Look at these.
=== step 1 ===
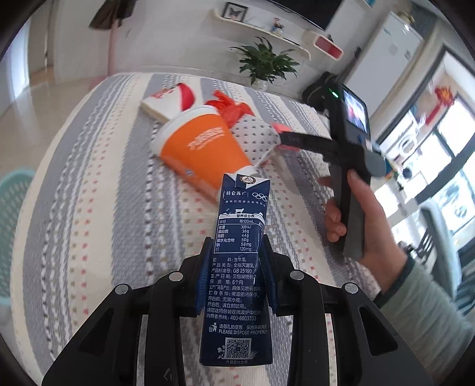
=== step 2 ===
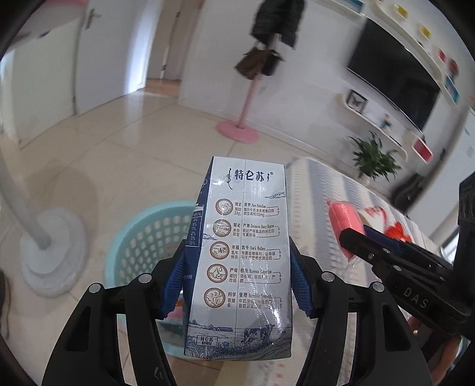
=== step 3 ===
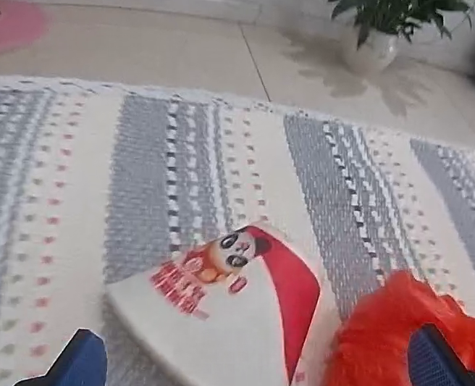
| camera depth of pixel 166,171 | 267 mm |
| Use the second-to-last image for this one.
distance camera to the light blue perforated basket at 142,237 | 302 mm |
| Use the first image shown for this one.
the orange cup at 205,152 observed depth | 181 mm |
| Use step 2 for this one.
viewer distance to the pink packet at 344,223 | 148 mm |
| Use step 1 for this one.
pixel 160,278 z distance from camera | 72 mm |
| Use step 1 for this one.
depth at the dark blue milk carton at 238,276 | 91 mm |
